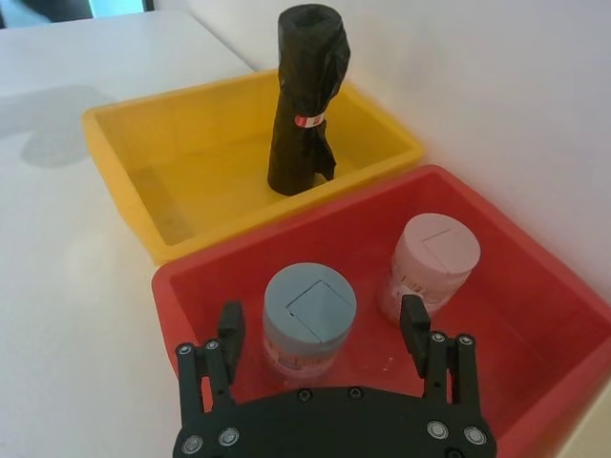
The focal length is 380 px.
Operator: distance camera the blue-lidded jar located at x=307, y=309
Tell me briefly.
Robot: Roughly 19.3 cm.
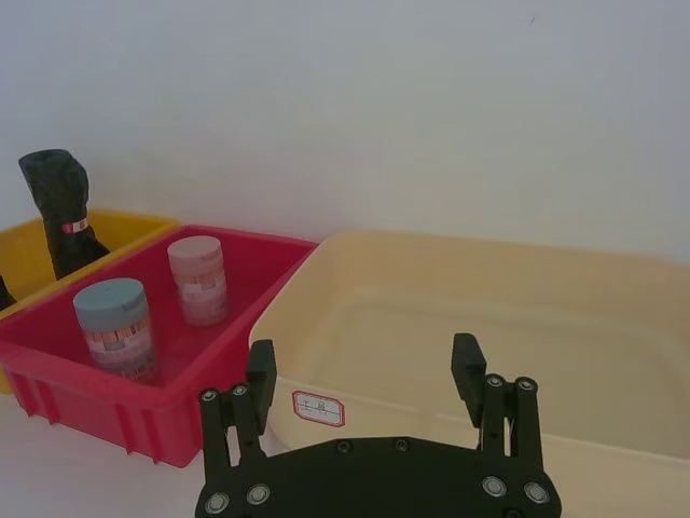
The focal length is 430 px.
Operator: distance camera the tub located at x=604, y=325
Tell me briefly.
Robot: Roughly 40.4 cm.
